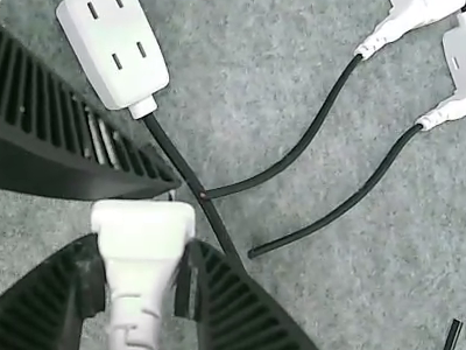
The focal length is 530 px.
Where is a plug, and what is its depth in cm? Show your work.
Position in the image: (104, 20)
Edges: (83, 67), (152, 32)
Size in pixels = √((152 - 83)² + (67 - 32)²) = 77 px
Actual size ≈ 3.3 cm
Depth = focal length × actual size / size in pixels = 530 × 3.3 / 77 = 22.7 cm
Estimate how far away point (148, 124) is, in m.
0.243
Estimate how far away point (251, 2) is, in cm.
27.0
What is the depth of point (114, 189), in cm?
12.0
